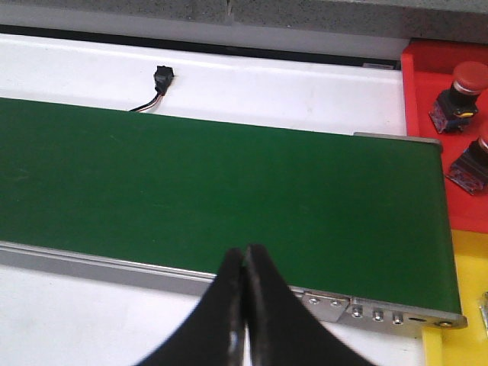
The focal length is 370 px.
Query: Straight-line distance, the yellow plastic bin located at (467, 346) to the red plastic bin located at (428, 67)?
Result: 0.321 m
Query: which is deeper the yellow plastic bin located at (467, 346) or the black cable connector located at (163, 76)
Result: the black cable connector
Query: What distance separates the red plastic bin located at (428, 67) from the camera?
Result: 0.471 m
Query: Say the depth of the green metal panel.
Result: 0.302 m
